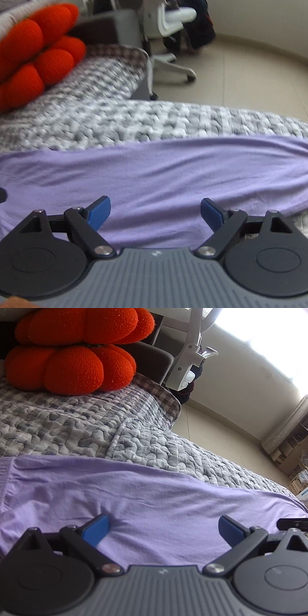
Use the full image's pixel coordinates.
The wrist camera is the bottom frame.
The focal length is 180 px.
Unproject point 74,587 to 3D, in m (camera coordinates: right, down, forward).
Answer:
(-0.028, 0.042, 0.044)

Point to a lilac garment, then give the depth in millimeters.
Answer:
[126, 497], 170 millimeters

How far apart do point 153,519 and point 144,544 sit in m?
0.032

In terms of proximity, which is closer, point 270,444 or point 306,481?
point 306,481

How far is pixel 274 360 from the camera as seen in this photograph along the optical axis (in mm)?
1564

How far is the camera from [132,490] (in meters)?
0.179

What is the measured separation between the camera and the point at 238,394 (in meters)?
1.899

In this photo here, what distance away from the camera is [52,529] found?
119 mm

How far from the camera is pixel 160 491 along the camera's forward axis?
191 mm

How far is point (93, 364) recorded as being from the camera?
0.302m

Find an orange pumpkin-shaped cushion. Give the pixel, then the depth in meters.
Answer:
(75, 351), 0.284 meters

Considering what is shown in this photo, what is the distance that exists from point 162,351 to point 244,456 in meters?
1.484

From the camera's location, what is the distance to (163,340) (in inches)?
26.90

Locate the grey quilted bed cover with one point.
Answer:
(46, 421)

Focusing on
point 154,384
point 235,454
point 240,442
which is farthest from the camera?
point 240,442

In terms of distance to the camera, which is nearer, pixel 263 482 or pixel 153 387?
pixel 263 482

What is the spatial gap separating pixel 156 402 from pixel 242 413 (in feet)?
6.234

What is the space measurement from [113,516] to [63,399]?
272 mm

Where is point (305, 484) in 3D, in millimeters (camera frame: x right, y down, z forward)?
(1702, 209, 1435)

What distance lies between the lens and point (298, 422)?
1729 mm
